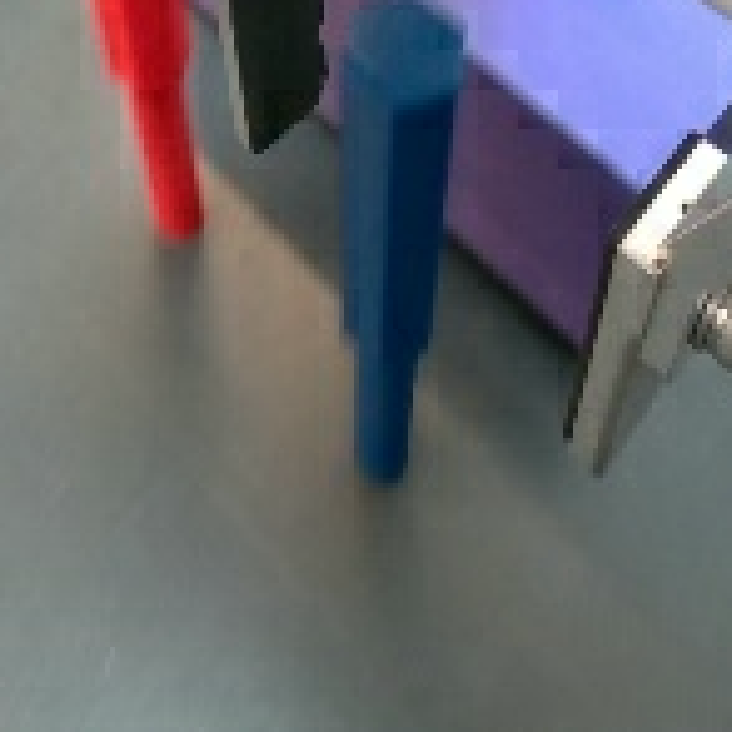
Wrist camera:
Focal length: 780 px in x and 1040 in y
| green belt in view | No. |
